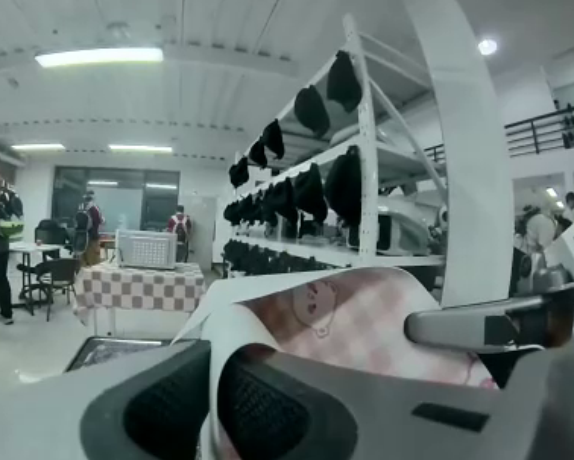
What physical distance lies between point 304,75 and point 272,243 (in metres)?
1.961

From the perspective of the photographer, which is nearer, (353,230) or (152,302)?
(353,230)

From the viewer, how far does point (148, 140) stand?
11.489 feet

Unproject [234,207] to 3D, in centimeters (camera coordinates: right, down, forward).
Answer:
(-51.5, -23.1, 225.7)

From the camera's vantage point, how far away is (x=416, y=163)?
1.005 meters

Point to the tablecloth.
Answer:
(360, 318)

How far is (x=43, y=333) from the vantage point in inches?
46.44

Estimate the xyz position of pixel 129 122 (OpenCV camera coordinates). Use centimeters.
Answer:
(-261.4, -196.0, 312.1)

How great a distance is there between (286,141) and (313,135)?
24.3cm

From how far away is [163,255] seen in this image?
1428mm

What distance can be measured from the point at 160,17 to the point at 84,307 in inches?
95.94

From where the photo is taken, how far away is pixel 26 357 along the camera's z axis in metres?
0.831

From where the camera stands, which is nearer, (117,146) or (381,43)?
(381,43)

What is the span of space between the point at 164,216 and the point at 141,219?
519mm

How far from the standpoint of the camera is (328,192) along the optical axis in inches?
33.01

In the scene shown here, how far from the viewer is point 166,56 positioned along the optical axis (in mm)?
1640

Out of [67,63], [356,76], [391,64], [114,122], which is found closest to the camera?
[356,76]

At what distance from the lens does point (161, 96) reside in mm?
2602
